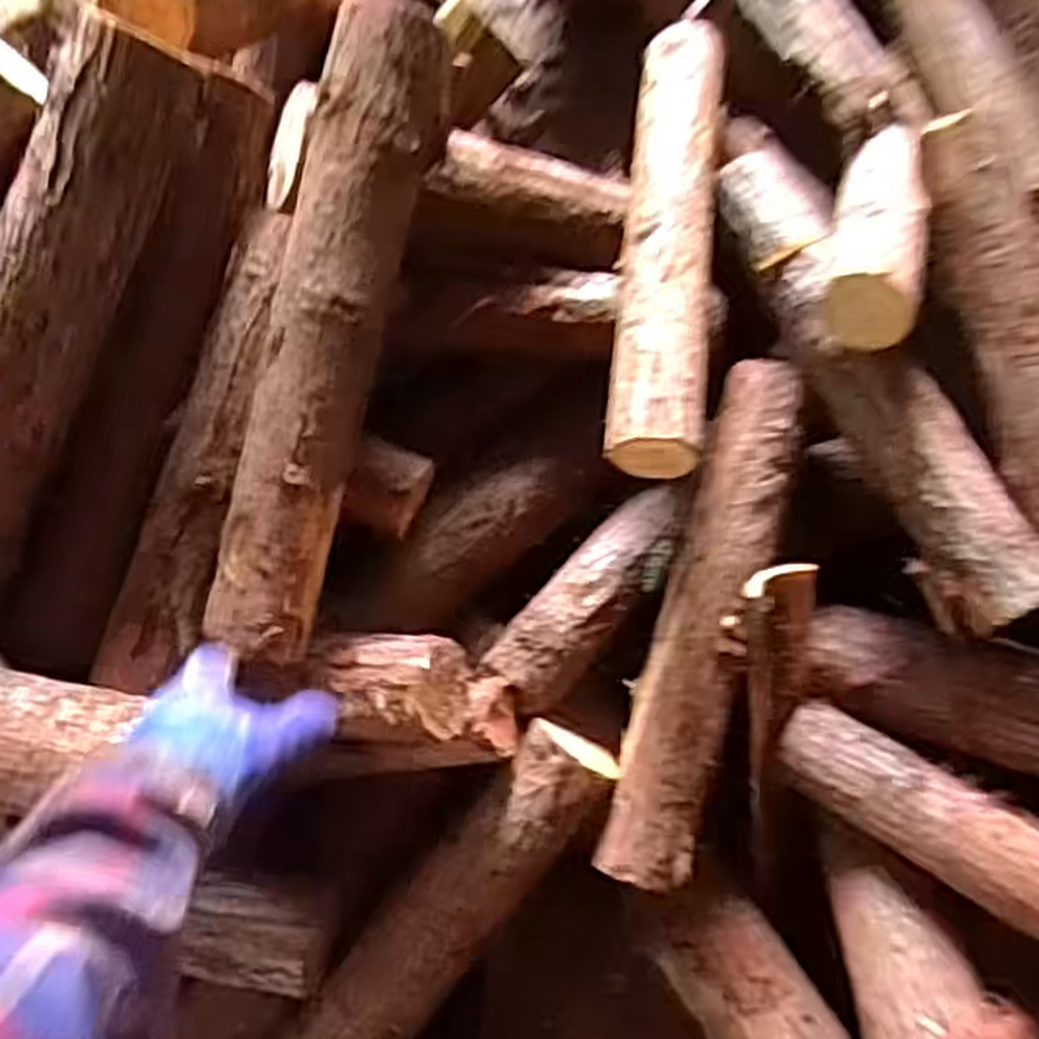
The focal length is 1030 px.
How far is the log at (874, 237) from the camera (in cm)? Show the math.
Endpoints: (894, 122), (862, 351)
Physical span ~ 21.5 cm
Apparent span = sqrt((894 - 862)**2 + (351 - 122)**2) = 231 px
Distance from the camera = focal length * physical span / apparent span = 1030 * 21.5 / 231 = 95.9 cm
